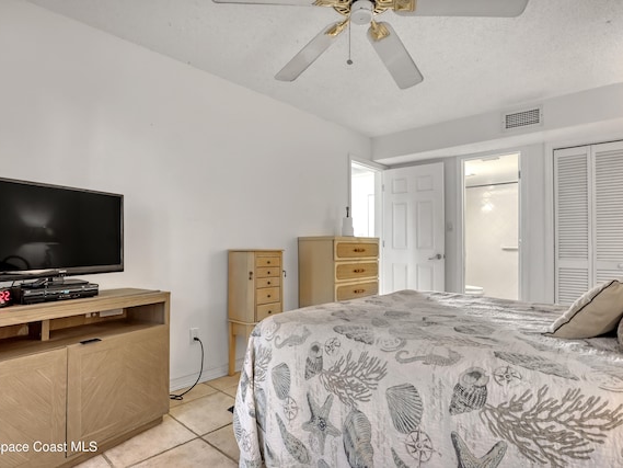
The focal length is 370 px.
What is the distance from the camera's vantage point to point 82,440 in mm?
1742

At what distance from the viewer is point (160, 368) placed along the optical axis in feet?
7.01

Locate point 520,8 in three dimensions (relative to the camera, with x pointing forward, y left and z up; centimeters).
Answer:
(160, -89, 96)

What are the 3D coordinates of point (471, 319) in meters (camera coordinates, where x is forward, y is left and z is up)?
(1.72, -0.73, -0.39)

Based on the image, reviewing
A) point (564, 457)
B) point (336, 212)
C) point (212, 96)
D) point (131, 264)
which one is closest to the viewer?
point (564, 457)

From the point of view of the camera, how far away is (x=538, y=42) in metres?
2.58

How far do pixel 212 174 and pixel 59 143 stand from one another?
1.10 meters

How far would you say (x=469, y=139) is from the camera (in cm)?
405

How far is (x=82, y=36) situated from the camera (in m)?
2.28

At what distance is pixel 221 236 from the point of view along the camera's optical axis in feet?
10.0

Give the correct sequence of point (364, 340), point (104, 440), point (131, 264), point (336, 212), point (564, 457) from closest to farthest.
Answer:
point (564, 457)
point (364, 340)
point (104, 440)
point (131, 264)
point (336, 212)

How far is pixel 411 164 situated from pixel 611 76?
7.21 ft

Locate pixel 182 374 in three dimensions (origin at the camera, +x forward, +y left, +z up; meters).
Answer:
(2.73, 0.97, -1.05)

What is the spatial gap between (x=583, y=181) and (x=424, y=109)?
169cm

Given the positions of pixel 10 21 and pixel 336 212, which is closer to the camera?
pixel 10 21

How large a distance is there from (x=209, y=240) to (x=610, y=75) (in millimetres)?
3539

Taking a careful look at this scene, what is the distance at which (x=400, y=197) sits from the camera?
486cm

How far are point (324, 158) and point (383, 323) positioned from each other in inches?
111

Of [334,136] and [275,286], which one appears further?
[334,136]

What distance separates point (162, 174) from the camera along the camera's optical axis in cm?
266

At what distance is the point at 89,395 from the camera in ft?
5.84

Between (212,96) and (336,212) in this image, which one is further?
(336,212)

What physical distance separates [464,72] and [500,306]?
1.97 metres
